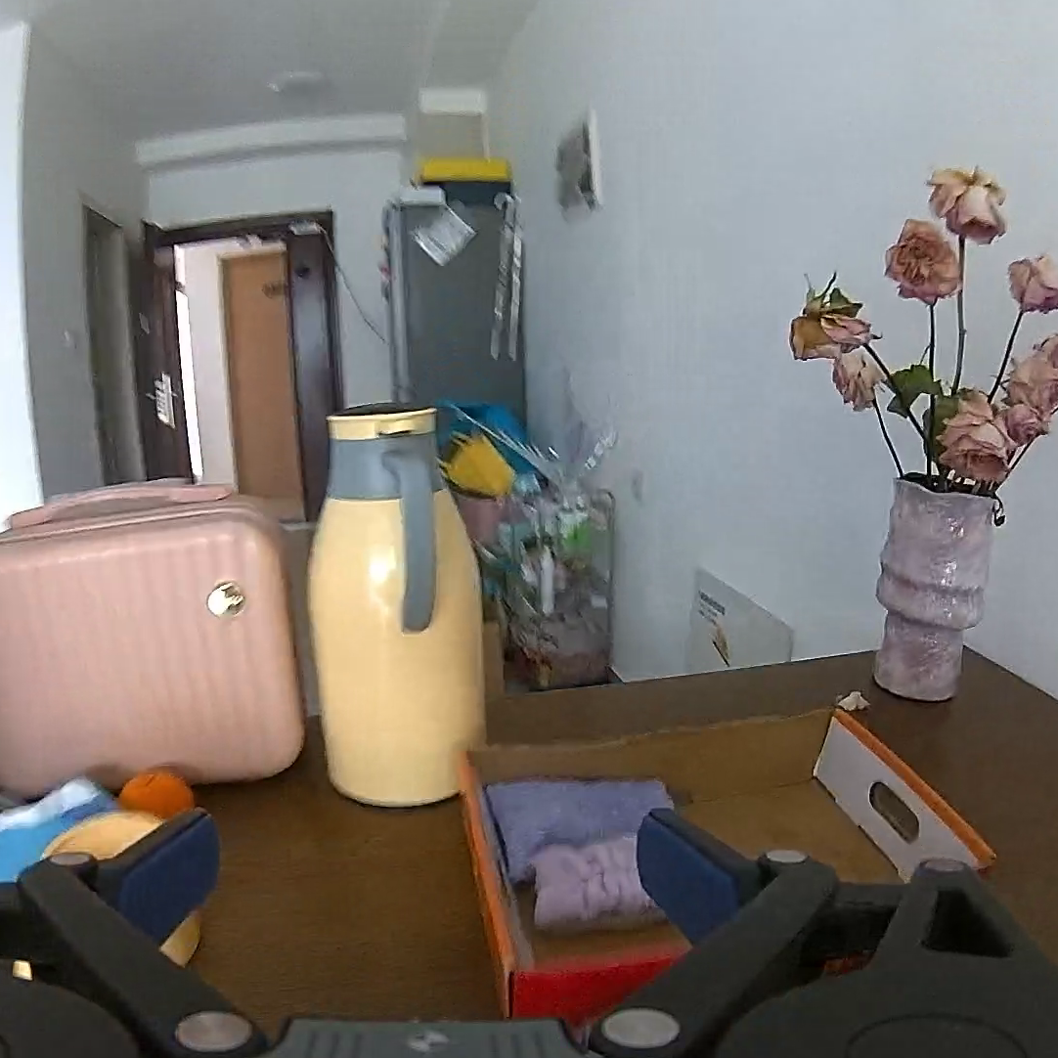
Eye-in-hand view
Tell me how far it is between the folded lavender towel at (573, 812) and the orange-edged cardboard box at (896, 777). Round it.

25 centimetres

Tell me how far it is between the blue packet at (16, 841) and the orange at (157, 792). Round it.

13 centimetres

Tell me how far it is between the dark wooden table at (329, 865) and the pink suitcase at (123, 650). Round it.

23 centimetres

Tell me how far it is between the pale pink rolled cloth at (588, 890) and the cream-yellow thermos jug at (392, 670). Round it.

22 centimetres

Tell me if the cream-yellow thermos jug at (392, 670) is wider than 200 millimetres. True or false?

False

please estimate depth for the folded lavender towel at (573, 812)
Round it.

51 centimetres

